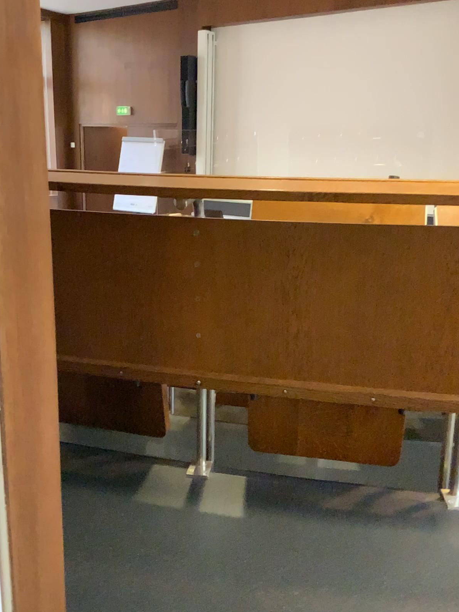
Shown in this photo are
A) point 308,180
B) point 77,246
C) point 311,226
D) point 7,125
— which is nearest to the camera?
point 7,125

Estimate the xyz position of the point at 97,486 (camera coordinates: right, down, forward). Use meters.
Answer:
(-0.33, 0.46, 1.56)

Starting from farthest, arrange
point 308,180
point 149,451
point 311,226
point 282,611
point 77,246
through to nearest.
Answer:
point 149,451 > point 77,246 > point 311,226 > point 308,180 > point 282,611

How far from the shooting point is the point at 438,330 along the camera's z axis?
144 centimetres

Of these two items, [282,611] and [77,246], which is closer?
[282,611]

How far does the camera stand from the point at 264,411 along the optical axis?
1.69 m

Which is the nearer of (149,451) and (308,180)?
(308,180)

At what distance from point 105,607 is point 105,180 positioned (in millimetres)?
901

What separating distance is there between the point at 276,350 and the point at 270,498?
14.4 inches

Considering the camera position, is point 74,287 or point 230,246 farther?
point 74,287

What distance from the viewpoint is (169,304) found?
61.2 inches

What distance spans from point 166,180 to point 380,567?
94cm

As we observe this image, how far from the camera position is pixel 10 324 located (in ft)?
2.09

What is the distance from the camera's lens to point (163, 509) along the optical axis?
1.47 m

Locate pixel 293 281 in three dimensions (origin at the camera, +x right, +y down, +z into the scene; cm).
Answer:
(15, -6, 146)

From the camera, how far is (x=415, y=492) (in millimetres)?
1620

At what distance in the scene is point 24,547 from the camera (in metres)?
0.71

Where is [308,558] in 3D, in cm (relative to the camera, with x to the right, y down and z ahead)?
(16, 53, 131)

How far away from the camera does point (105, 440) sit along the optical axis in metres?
2.03

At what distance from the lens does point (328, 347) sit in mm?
1504

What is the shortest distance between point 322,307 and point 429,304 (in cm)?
24

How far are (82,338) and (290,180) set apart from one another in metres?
0.72

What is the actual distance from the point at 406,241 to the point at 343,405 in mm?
481
